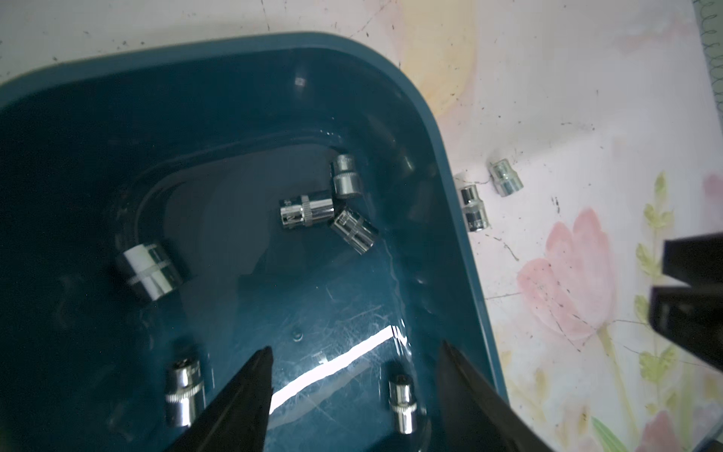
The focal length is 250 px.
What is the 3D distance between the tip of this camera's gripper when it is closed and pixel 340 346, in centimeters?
6.9

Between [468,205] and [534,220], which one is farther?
[534,220]

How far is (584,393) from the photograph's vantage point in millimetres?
218

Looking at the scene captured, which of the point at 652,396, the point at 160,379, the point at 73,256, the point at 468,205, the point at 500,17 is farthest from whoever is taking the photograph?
the point at 652,396

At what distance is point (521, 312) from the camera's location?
7.91 inches

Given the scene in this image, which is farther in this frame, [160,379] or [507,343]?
[507,343]

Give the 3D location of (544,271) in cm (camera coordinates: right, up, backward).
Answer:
(15.4, -3.9, -20.7)

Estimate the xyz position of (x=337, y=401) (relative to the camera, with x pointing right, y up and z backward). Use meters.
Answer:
(-0.012, -0.106, -0.159)

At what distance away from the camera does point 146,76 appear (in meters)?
0.082

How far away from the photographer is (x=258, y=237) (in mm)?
147

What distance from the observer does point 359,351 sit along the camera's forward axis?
0.162m

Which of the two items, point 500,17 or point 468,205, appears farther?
point 500,17

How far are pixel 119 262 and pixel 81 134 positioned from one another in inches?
2.19

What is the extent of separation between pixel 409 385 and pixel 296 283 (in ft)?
0.306

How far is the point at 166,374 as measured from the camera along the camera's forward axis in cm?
12.7

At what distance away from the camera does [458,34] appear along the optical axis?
0.615 ft

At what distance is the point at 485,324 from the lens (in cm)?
11.1

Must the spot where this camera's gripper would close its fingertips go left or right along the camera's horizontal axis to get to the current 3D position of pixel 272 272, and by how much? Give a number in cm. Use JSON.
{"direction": "left", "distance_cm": 5.0}

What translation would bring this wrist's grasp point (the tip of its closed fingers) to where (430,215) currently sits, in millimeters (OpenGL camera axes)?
(35, 53, -26)

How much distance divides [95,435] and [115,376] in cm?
2.0

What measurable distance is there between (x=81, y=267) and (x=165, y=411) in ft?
0.249

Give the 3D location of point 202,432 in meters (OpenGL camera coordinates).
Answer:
(-0.037, -0.047, -0.060)

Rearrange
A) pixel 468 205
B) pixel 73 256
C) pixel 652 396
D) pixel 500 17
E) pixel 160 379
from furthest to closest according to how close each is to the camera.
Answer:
pixel 652 396 > pixel 500 17 > pixel 468 205 > pixel 160 379 > pixel 73 256

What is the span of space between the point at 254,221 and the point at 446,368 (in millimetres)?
117

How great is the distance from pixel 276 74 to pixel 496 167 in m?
0.159

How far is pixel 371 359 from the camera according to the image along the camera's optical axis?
164 mm

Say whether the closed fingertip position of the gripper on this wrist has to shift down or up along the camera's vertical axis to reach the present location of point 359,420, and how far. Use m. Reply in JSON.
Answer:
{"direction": "down", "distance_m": 0.070}
